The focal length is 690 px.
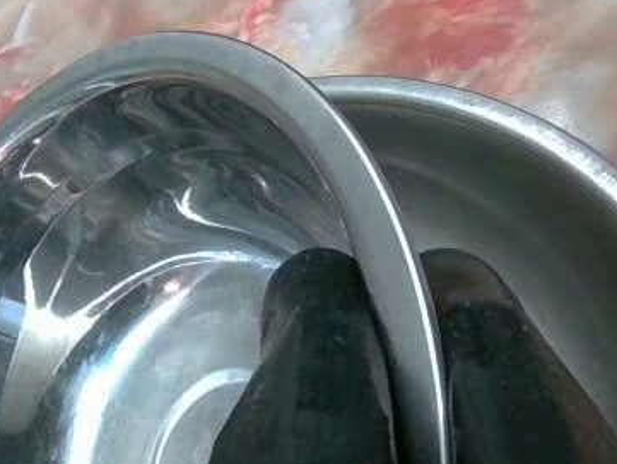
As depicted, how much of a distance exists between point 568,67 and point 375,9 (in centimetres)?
6.6

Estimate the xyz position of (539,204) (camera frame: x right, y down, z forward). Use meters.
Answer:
(0.041, -0.005, 0.122)

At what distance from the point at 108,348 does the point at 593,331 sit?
10.7 cm

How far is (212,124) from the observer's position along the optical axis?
0.121 metres

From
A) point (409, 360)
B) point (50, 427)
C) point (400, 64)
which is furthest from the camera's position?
point (400, 64)

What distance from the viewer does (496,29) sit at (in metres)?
0.184

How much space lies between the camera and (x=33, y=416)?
15.9cm

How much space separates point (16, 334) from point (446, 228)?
0.104 m

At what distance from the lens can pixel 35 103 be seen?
0.438 feet

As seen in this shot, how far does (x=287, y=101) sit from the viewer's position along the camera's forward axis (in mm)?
92

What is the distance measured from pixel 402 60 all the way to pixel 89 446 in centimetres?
13.0

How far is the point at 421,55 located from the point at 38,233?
0.366 ft

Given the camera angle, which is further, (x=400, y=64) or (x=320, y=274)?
(x=400, y=64)

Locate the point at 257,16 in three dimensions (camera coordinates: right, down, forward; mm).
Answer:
(-18, -73, 235)

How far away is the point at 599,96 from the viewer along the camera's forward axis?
161 millimetres

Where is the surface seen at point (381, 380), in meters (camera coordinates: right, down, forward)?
(0.007, 0.014, 0.063)

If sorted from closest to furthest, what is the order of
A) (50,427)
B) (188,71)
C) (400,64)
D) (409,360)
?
(409,360) → (188,71) → (50,427) → (400,64)

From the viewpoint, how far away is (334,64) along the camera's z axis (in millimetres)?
205

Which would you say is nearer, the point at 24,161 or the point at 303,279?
the point at 303,279

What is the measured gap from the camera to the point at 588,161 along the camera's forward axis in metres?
0.109

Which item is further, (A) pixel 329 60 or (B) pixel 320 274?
(A) pixel 329 60

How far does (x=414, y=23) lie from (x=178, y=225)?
0.317 ft

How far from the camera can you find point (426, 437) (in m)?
0.062
